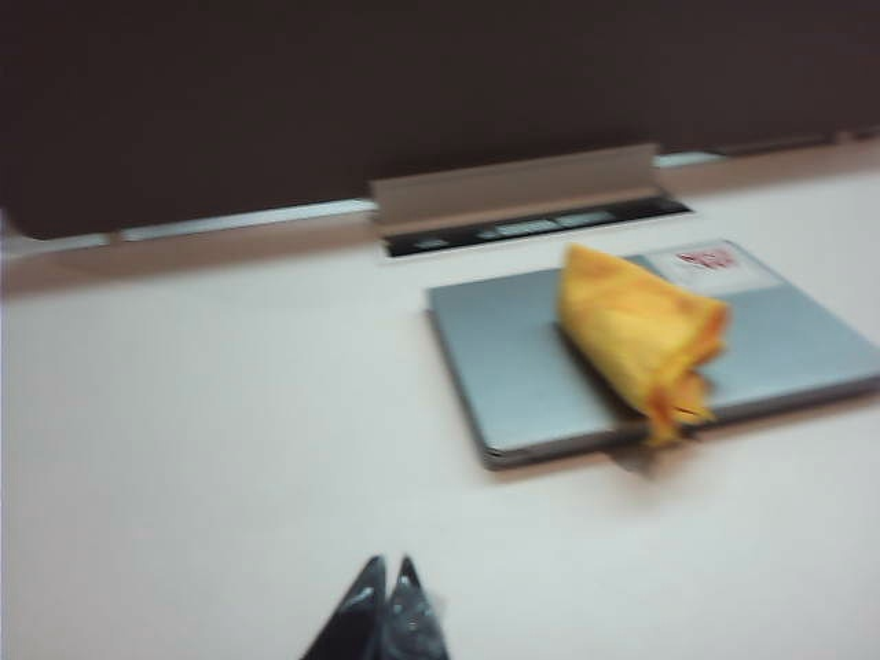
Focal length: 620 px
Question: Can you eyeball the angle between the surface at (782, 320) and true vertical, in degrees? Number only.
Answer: 89

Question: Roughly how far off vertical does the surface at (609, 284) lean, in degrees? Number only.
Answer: 66

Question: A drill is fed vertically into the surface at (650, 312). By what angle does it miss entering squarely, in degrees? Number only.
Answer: 4

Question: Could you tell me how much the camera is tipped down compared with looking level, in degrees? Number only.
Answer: 35

